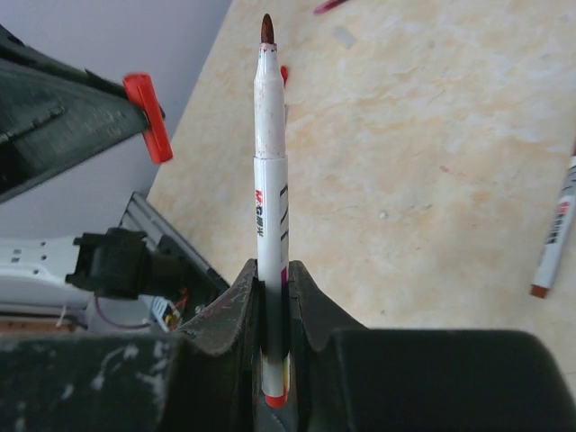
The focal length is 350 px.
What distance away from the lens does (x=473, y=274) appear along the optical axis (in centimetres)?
26.9

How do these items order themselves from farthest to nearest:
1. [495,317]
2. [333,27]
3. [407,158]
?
1. [333,27]
2. [407,158]
3. [495,317]

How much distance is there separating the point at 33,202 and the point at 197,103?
1.177 ft

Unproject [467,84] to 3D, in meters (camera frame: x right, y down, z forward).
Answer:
(0.160, -0.120, 0.311)

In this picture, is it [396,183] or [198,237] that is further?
[198,237]

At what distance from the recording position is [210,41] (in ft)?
2.406

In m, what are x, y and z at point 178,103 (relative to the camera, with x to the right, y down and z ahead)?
(-0.231, -0.243, 0.744)

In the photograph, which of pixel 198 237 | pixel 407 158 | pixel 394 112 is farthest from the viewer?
pixel 198 237

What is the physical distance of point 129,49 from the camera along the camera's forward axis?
0.653 metres

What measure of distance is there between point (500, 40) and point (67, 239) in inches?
19.88

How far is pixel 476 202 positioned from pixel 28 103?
297 mm

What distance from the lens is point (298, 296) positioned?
0.104 metres

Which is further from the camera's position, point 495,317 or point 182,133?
point 182,133

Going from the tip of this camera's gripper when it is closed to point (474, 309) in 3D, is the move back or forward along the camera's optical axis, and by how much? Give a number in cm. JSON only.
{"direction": "forward", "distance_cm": 11.4}

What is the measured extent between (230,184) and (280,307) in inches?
16.55

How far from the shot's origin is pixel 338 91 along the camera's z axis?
417mm

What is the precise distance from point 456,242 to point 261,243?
0.740 feet

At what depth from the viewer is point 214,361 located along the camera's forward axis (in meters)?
0.044

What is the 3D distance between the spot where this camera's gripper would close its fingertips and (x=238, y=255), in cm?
32.8

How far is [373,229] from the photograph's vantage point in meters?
0.341

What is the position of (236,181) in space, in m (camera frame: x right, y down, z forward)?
(-0.075, -0.055, 0.514)

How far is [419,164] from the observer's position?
32.3cm

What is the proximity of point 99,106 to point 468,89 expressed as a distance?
295 millimetres

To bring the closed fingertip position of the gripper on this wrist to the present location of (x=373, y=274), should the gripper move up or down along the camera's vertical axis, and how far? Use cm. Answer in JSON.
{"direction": "down", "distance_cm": 3.1}

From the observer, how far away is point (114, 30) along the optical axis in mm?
629

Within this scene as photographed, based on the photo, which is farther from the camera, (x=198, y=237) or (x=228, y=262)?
(x=198, y=237)

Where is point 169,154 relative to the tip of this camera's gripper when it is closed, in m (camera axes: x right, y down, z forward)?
(-0.054, -0.052, 0.022)
